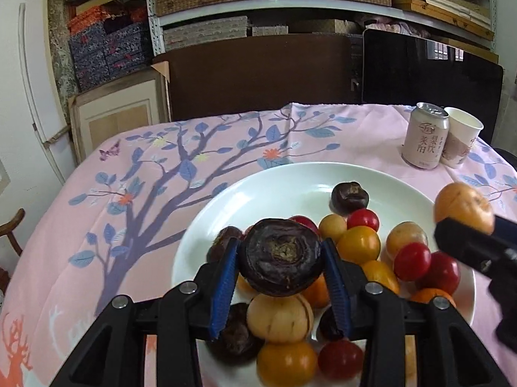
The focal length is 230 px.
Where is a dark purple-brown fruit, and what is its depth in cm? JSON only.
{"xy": [280, 261], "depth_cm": 10.3}
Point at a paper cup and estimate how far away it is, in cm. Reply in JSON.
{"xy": [465, 128], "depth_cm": 25.2}
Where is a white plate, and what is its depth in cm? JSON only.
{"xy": [286, 191], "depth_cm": 25.4}
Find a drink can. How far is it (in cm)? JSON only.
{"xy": [430, 124], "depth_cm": 26.5}
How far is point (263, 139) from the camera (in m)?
0.372
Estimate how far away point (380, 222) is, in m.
0.224
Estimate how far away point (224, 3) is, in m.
0.728
